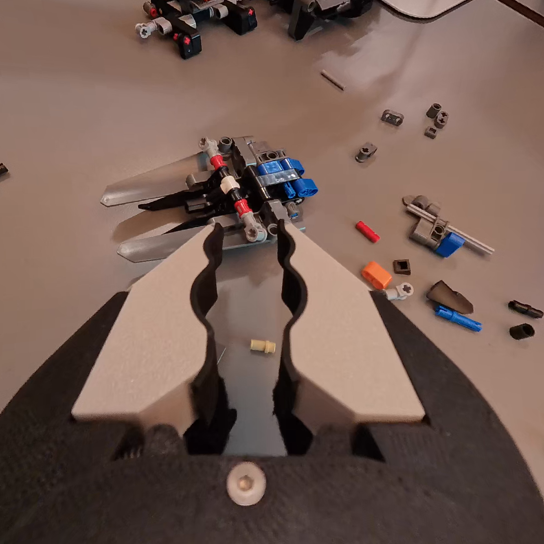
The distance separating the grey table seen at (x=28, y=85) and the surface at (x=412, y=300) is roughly 281 mm.
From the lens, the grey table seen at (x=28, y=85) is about 205 mm away.
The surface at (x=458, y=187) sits 231 mm from the camera.
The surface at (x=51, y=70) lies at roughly 213 mm from the camera.
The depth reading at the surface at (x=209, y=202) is 170 mm.
